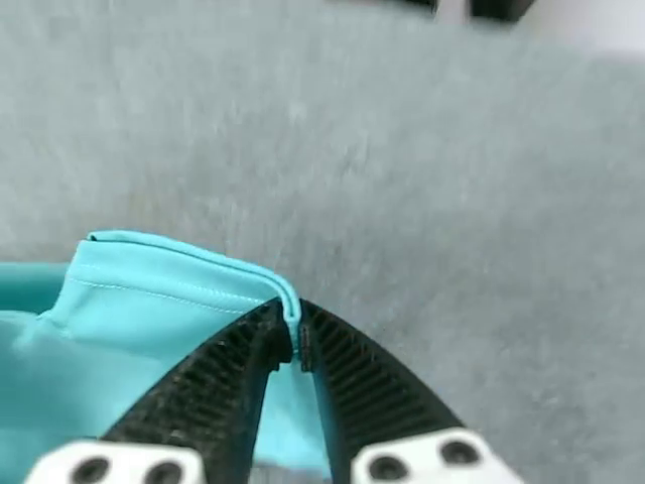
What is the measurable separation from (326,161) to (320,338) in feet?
0.786

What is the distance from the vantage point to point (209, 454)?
0.077 meters

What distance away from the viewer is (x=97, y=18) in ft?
1.146

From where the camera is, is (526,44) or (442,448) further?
(526,44)

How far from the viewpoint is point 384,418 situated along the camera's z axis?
8.5cm

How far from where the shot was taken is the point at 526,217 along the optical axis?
34.7cm

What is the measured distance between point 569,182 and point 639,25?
1.446 ft

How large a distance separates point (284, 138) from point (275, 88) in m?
0.042

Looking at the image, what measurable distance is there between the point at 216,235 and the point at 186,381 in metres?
0.229

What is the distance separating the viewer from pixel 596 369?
0.325 m

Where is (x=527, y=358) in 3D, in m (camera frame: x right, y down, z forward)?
(0.148, 0.086, 0.322)

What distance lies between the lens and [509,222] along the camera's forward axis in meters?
0.345

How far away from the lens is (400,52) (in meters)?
0.370

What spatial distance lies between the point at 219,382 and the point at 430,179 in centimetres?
28.3

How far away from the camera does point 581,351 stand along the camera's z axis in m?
0.327

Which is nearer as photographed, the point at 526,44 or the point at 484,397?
the point at 484,397

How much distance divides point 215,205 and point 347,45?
0.549 ft

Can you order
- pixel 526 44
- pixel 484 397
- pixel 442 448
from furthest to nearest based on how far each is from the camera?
pixel 526 44
pixel 484 397
pixel 442 448

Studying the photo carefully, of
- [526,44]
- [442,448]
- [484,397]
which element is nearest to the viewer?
[442,448]

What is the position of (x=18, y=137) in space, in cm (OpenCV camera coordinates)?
(-20.8, -6.9, 32.0)

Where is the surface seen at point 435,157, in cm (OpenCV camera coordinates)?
(9.1, -6.0, 35.0)

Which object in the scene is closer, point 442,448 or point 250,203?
point 442,448

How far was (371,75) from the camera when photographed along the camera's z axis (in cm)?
36.1
